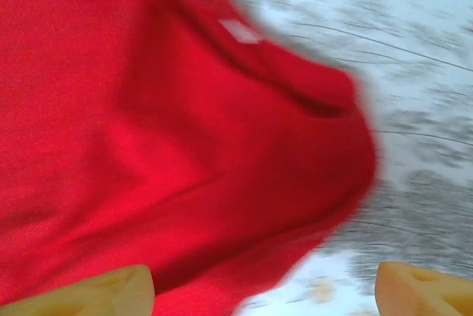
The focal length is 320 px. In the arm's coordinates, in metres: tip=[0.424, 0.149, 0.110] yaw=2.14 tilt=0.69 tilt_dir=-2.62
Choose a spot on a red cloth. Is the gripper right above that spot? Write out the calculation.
Red cloth: at (175, 146)
Spot straight below the gripper: (257, 260)
Offset right in the picture ≈ -0.049 m
Offset up in the picture ≈ 0.067 m
Picture right, in the arm's axes = (cos(yaw), sin(yaw)) = (cos(2.14), sin(2.14)) = (-0.539, 0.842)
Picture up, in the arm's axes = (-sin(yaw), cos(yaw)) = (-0.842, -0.539)
Move = offset right · picture right + offset up · picture up = -0.049 · (-0.539, 0.842) + 0.067 · (-0.842, -0.539) = (-0.030, -0.077) m
New position = tip + move = (0.424, 0.149) + (-0.030, -0.077) = (0.394, 0.072) m
Length of the move = √((-0.030)² + (-0.077)²) = 0.083 m
Lined up (within 0.02 m)? 0.083 ≥ 0.02, so no
